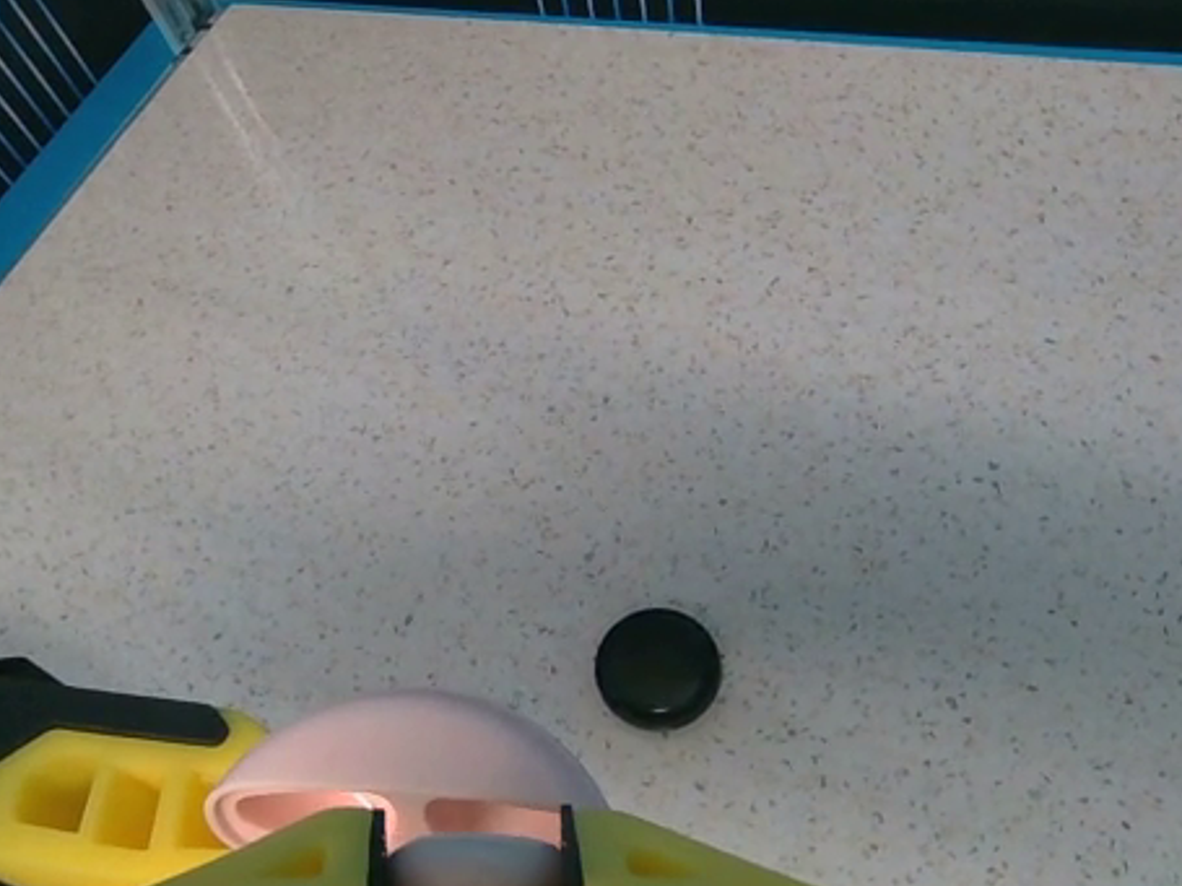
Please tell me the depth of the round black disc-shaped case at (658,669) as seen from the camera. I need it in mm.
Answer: 395 mm
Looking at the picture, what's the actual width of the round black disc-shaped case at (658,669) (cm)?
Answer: 4.8 cm
